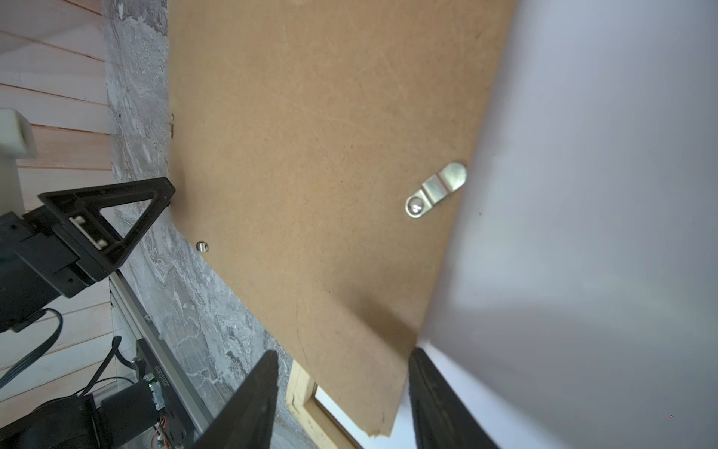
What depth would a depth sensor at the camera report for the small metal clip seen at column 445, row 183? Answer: approximately 8.4 centimetres
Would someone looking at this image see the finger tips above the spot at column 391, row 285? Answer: no
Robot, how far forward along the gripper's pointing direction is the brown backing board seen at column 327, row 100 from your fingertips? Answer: approximately 5.6 centimetres
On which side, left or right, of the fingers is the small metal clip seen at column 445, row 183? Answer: right
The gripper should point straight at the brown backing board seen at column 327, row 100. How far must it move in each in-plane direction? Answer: left by 0.5 centimetres, then up by 8.2 centimetres
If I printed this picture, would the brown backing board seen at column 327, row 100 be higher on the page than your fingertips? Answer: yes
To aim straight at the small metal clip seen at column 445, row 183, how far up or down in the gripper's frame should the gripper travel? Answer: up by 6.0 centimetres
